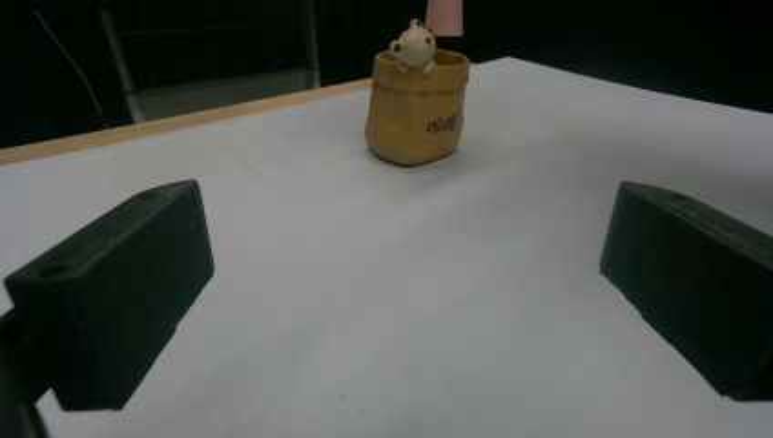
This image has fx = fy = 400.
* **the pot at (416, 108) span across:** 75 millimeters
